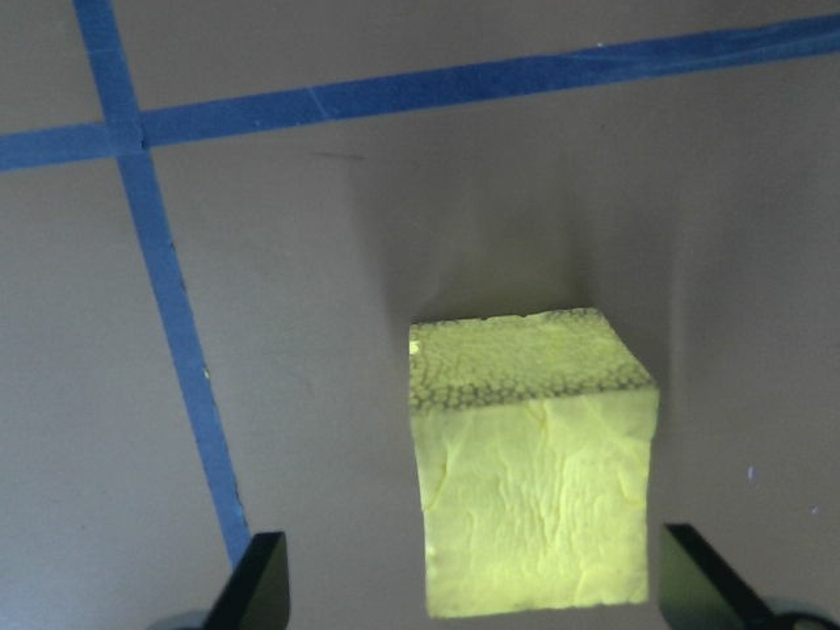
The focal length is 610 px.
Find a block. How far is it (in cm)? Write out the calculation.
Location: (534, 406)
Edge pixels: (417, 471), (649, 452)
Size in the image = √((649 − 417)² + (471 − 452)²) = 233 px
Actual size ≈ 5.4 cm
Depth = focal length × actual size / size in the image = 610 × 5.4 / 233 = 14.1 cm
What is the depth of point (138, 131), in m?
0.173
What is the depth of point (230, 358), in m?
0.197
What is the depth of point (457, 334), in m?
0.183
